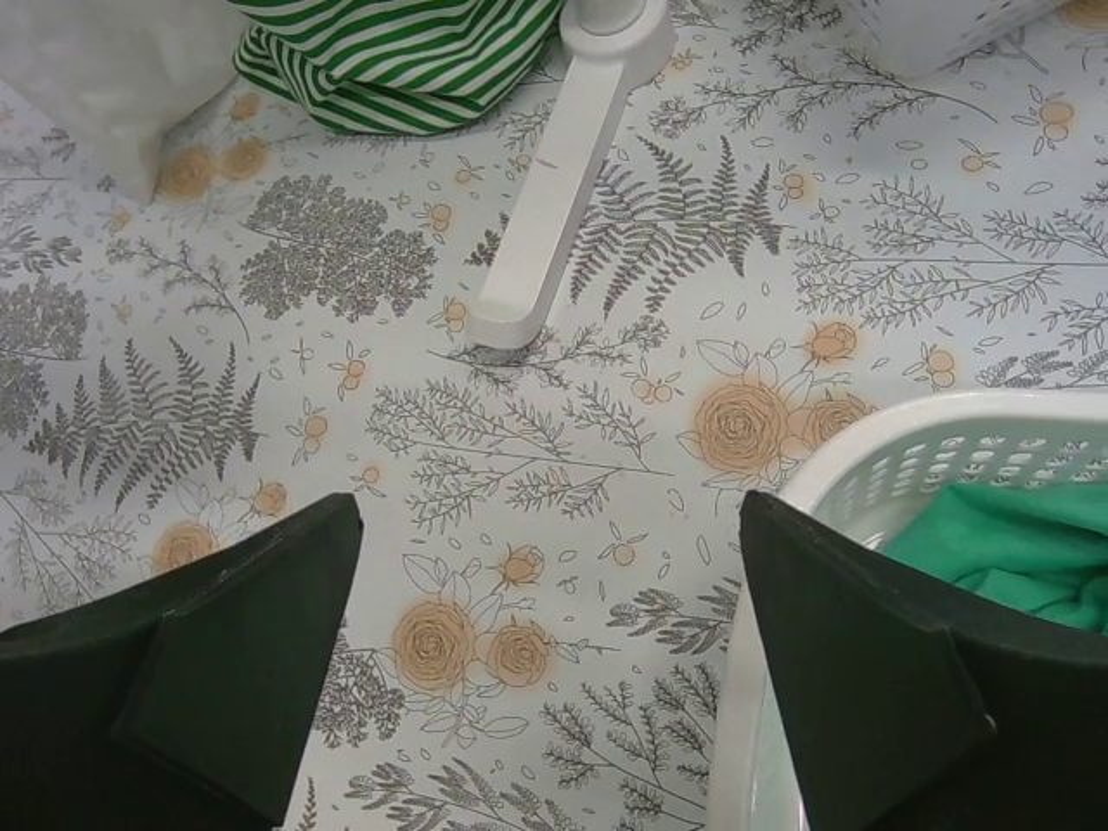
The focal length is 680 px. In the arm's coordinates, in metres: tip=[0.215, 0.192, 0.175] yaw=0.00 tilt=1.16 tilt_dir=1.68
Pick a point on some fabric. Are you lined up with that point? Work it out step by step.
Fabric: at (418, 68)
Where the gripper would land, going straight down: (643, 564)
Offset right in the image ≈ -0.099 m
Offset up in the image ≈ 0.245 m
Image right, in the arm's axes = (cos(yaw), sin(yaw)) = (cos(0.00), sin(0.00)) = (1.000, 0.000)
Image up, in the arm's axes = (-sin(yaw), cos(yaw)) = (0.000, 1.000)
Move = offset right · image right + offset up · image up = -0.099 · (1.000, 0.000) + 0.245 · (0.000, 1.000) = (-0.099, 0.245) m
Goal = tip + move = (0.215, 0.192) + (-0.099, 0.245) = (0.116, 0.437) m
Distance to move = √((-0.099)² + 0.245²) = 0.264 m
Lined up (within 0.02 m)? 0.264 ≥ 0.02, so no
